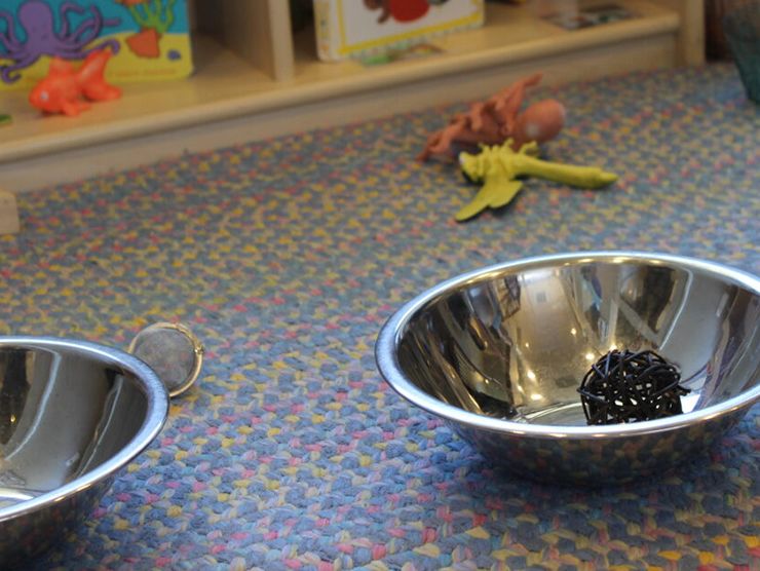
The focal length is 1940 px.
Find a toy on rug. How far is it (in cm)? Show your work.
Position in the image: (514, 167)
Opposite edges: (468, 178), (616, 176)
Apparent size = √((616 - 468)² + (178 - 176)²) = 148 px
True size ≈ 12.6 cm
Depth = focal length · true size / apparent size = 1940 · 12.6 / 148 = 165.2 cm
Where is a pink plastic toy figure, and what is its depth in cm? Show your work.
Position in the image: (500, 121)
Opposite edges: (417, 157), (563, 106)
Apparent size = √((563 - 417)² + (157 - 106)²) = 155 px
True size ≈ 13.6 cm
Depth = focal length · true size / apparent size = 1940 · 13.6 / 155 = 170.2 cm
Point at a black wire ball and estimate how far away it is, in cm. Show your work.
Position in the image: (631, 388)
Opposite edges: (580, 393), (686, 388)
Apparent size = √((686 - 580)² + (393 - 388)²) = 106 px
True size ≈ 6.6 cm
Depth = focal length · true size / apparent size = 1940 · 6.6 / 106 = 120.8 cm
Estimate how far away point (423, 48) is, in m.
1.886
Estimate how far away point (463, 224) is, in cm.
160.1
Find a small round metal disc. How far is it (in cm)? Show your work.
Position in the image: (169, 354)
Opposite edges: (144, 329), (194, 381)
Apparent size = √((194 - 144)² + (381 - 329)²) = 72 px
True size ≈ 5.0 cm
Depth = focal length · true size / apparent size = 1940 · 5.0 / 72 = 134.7 cm
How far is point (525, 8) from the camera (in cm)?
200.2
